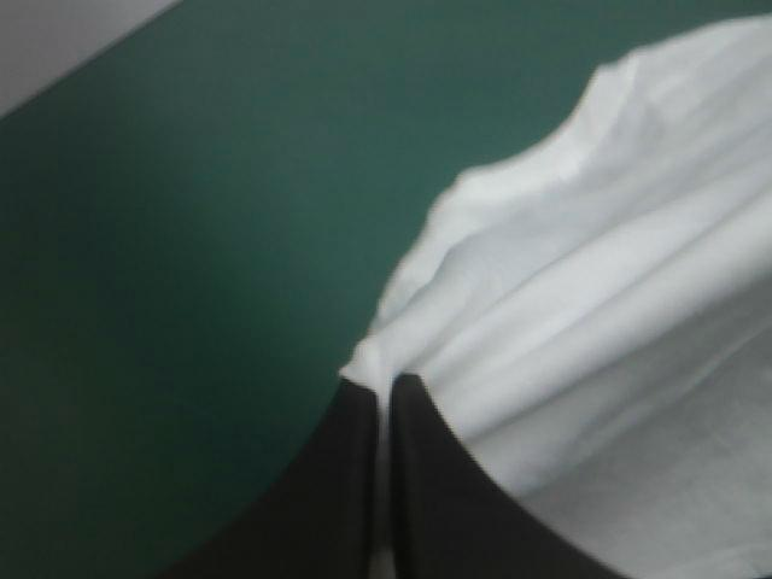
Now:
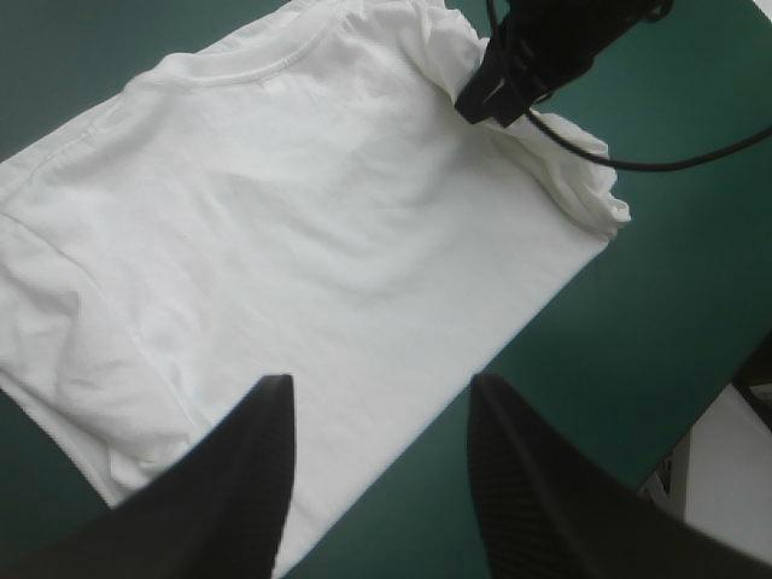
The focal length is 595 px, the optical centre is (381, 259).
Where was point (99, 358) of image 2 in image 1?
out of view
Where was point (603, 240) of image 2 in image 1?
out of view
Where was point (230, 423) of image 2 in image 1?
on the gripper
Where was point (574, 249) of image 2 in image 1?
out of view
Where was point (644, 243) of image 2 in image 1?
out of view
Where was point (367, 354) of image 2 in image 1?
out of view
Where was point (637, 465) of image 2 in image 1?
out of view
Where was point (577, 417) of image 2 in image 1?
out of view
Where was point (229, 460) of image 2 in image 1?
on the gripper
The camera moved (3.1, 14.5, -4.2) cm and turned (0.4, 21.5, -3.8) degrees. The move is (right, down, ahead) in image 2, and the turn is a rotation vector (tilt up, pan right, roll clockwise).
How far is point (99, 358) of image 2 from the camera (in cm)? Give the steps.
Same point in image 1: out of view, so can't triangulate
Estimated depth: about 33.7 cm
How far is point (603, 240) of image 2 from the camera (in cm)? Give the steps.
Same point in image 1: out of view, so can't triangulate
Estimated depth: about 48.4 cm
